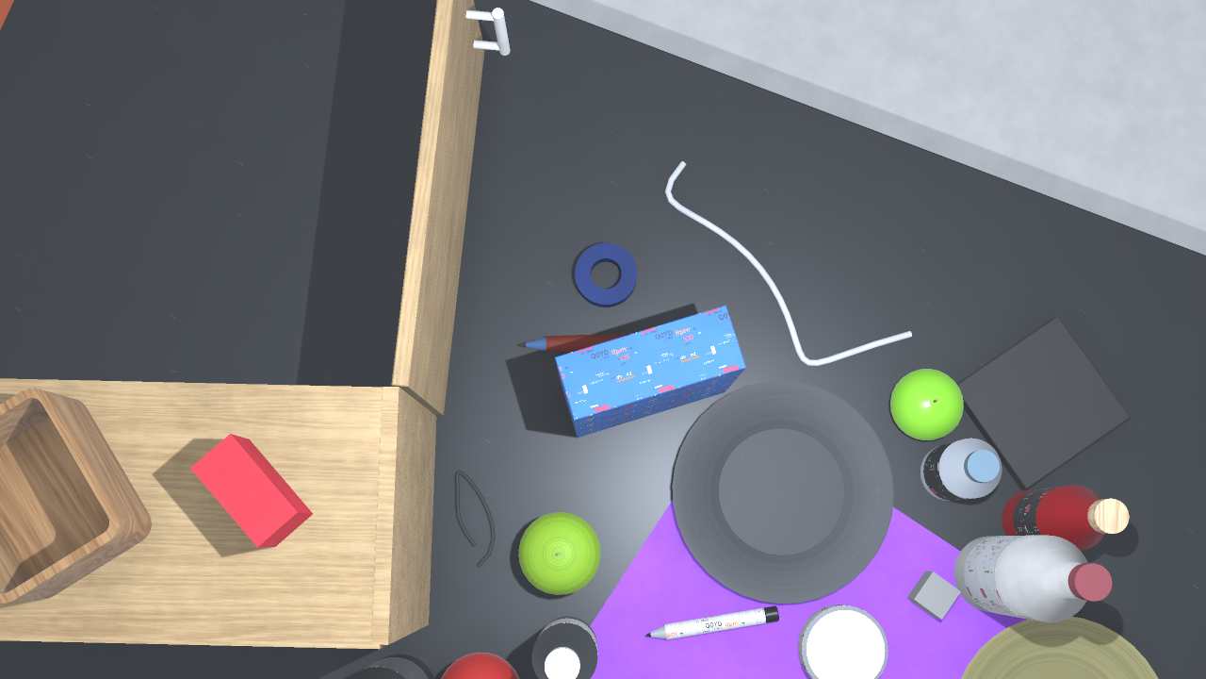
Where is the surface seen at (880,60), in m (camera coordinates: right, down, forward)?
(0.449, -0.451, 2.322)

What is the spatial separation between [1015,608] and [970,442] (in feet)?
0.55

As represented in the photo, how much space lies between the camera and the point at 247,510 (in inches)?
43.96

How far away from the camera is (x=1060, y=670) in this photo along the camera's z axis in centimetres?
143.5

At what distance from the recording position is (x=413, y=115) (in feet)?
4.98

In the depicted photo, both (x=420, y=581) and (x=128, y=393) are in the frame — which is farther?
(x=420, y=581)

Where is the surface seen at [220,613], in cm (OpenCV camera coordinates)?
(-31.2, 22.3, 116.7)

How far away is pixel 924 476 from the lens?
1448mm

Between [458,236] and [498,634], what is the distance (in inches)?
15.84

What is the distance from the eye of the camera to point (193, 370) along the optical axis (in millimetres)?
1478

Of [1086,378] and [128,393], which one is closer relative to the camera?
[128,393]

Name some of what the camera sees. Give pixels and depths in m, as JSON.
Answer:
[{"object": "bottle", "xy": [1029, 577], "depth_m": 1.240}, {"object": "can", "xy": [842, 644], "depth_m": 1.407}]

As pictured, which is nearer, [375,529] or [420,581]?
[375,529]

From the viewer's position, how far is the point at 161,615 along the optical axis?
1167 mm

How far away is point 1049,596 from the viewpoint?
1224mm

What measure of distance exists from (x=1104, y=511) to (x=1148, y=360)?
31.1 cm

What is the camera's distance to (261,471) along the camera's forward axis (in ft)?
3.68

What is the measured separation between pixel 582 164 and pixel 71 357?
566 millimetres
